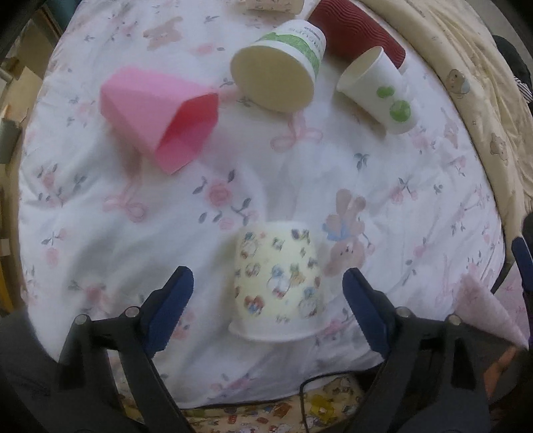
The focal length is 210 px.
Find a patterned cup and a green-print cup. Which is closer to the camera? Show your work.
Patterned cup: pixel (278, 293), depth ≈ 10.9 cm
Green-print cup: pixel (372, 82), depth ≈ 13.7 cm
Comparison: 10.9 < 13.7
Closer to the camera: patterned cup
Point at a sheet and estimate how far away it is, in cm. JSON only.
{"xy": [108, 226], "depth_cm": 13.7}
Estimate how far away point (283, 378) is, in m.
0.147
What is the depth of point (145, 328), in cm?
5.6
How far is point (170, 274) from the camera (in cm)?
14.7
